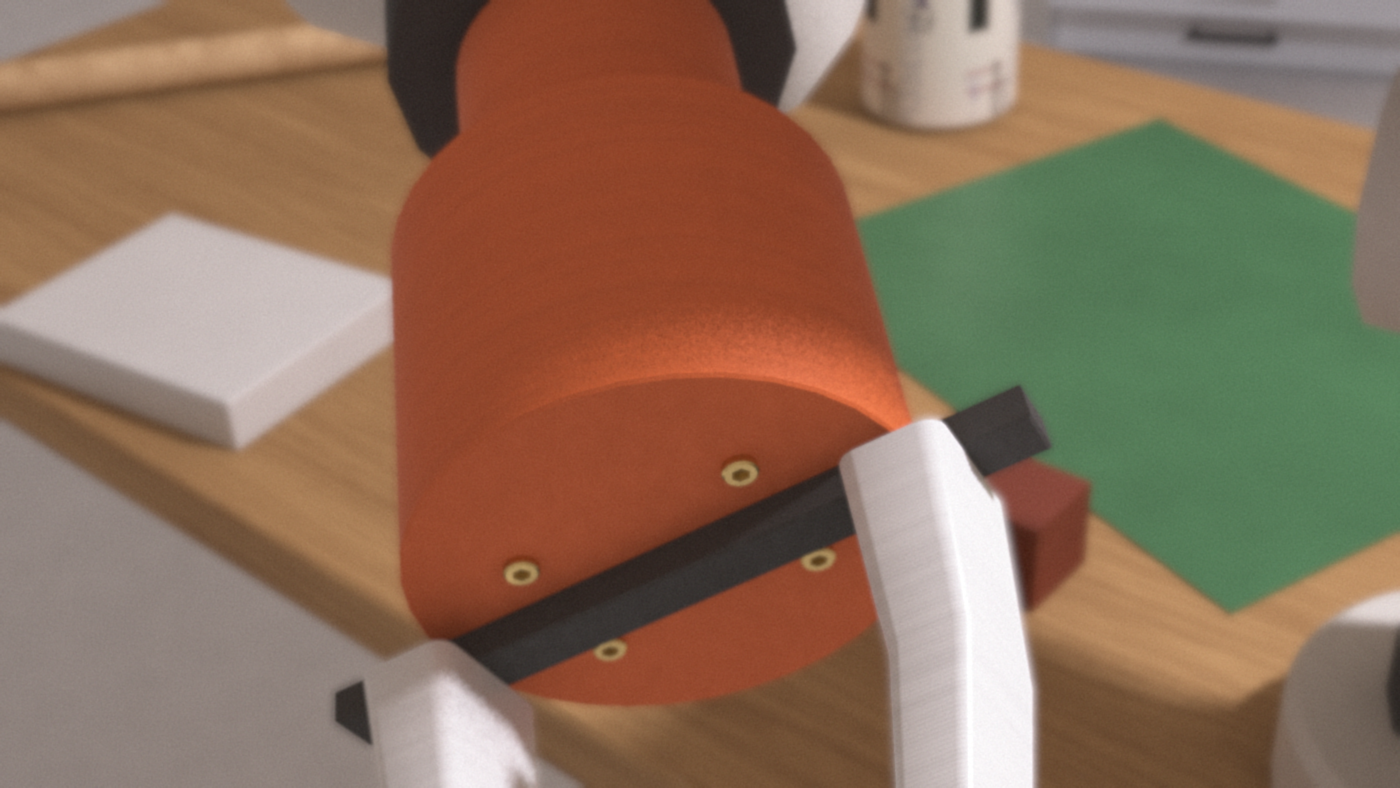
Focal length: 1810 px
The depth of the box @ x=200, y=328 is 28.4 inches.
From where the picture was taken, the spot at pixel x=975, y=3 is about 33.4 inches away.
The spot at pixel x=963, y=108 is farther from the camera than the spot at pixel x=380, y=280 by 5.1 inches.
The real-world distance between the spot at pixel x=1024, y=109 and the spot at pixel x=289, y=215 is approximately 14.3 inches.
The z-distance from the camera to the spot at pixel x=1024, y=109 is 35.7 inches.
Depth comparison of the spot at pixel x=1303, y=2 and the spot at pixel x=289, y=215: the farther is the spot at pixel x=1303, y=2.
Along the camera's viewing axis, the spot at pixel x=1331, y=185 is 32.3 inches out.
